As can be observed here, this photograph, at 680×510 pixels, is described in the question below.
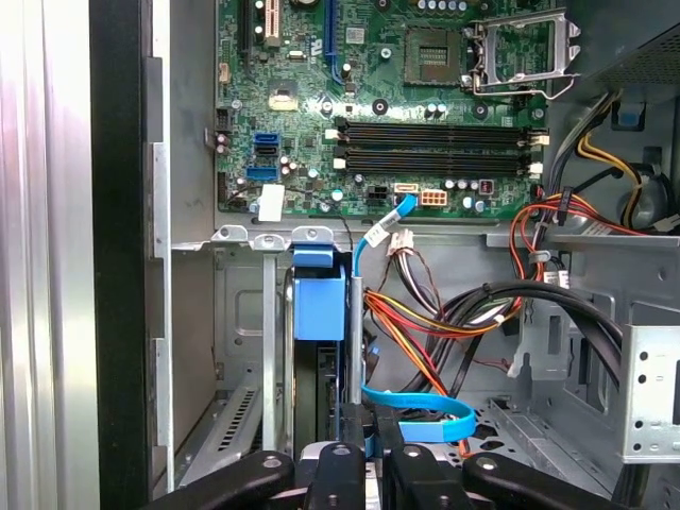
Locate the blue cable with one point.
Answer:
[454, 408]

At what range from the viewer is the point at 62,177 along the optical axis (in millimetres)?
328

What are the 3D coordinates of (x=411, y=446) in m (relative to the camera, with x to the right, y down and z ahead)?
(0.020, 0.051, 0.115)

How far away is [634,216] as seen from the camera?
325 mm

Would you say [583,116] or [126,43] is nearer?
[126,43]

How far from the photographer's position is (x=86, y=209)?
331 millimetres

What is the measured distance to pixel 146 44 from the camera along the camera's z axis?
0.514 ft

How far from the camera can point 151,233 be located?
16.3 cm

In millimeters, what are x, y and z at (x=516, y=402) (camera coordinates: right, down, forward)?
(145, 116, 341)

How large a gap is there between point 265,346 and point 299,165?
0.169 meters

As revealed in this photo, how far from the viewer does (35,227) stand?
1.081ft

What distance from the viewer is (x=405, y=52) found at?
31.0 cm

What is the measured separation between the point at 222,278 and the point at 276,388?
0.542ft

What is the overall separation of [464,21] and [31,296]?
39.9cm

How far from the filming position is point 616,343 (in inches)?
8.67

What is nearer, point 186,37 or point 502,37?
point 186,37

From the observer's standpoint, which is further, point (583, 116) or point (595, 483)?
point (583, 116)

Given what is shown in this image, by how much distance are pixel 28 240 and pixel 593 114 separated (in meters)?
0.444
